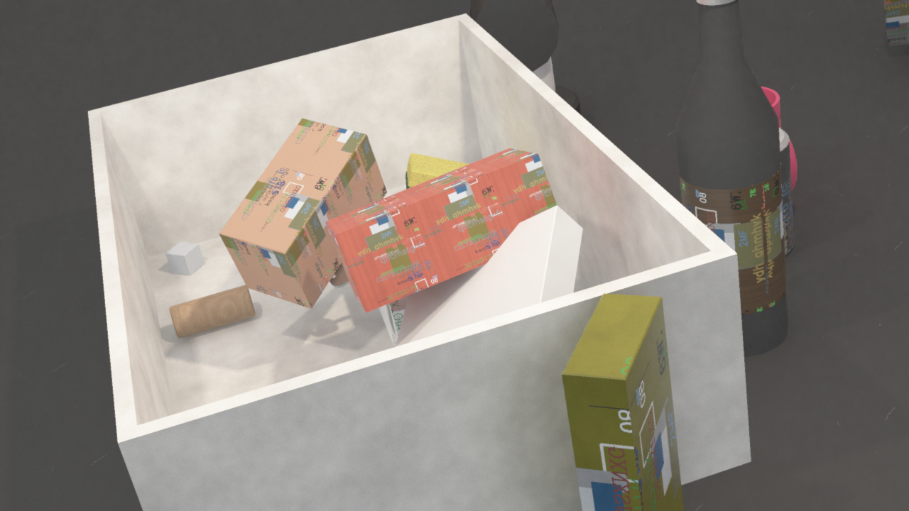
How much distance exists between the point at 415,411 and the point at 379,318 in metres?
0.35

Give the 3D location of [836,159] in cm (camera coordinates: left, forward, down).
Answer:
(-38.4, 125.9, -9.7)

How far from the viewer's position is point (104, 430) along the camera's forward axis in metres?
1.05

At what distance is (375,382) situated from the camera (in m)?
0.77

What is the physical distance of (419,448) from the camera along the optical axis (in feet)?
2.61

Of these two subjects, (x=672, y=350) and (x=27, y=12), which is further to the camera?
(x=27, y=12)

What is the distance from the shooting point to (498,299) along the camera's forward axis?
890mm

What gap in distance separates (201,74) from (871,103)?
0.95 m

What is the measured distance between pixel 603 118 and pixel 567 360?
689 millimetres

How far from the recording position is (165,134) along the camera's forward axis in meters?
1.27

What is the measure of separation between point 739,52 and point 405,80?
49.4 centimetres

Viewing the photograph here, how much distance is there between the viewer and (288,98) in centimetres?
128.9

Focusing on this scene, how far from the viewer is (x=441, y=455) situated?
0.80 m

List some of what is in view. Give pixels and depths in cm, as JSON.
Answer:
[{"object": "cube", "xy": [184, 258], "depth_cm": 125.6}]

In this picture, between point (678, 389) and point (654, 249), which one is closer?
point (678, 389)

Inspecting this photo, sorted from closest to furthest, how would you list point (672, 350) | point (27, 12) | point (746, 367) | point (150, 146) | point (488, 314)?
point (672, 350) → point (488, 314) → point (746, 367) → point (150, 146) → point (27, 12)

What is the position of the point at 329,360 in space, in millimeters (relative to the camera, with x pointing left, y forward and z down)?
(109, 1084, 91)

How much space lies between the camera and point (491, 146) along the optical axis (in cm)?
132.6
